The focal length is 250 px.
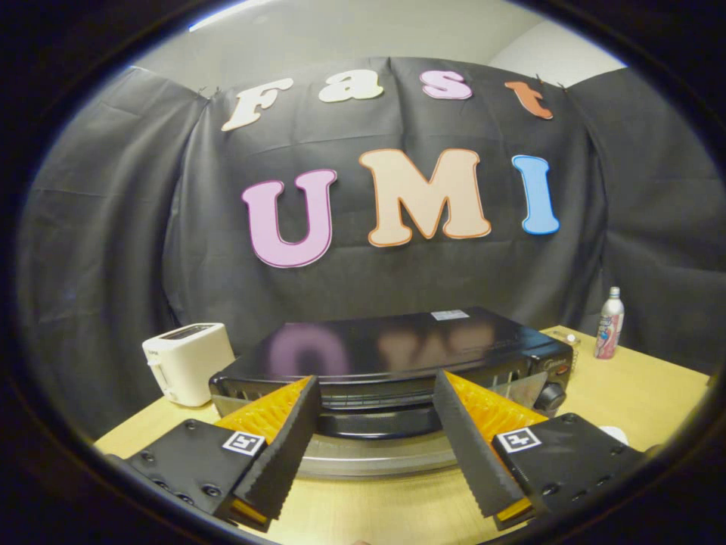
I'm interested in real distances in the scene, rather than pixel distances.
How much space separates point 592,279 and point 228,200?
1303mm

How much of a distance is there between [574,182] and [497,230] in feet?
1.42

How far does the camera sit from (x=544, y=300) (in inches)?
24.65

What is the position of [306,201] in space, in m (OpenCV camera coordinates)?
(-0.158, -0.224, 0.650)

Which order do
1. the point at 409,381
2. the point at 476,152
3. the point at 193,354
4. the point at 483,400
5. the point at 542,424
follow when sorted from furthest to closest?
the point at 476,152, the point at 193,354, the point at 409,381, the point at 483,400, the point at 542,424

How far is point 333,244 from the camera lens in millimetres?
647

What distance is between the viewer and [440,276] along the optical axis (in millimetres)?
635

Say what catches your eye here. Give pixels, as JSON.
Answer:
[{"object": "door handle", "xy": [379, 424]}]

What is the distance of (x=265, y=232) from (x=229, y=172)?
29.6cm

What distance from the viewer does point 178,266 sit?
0.67 meters

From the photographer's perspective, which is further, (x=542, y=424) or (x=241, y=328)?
(x=241, y=328)

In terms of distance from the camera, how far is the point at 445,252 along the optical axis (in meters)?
0.63

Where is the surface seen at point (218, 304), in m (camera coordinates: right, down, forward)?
(-0.452, 0.108, 0.675)

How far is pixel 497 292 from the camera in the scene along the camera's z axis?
63.2 centimetres

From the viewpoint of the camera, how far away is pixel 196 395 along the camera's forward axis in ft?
1.12

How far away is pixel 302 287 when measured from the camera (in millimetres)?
657

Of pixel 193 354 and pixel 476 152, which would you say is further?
pixel 476 152

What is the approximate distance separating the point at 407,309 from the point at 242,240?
0.53 metres
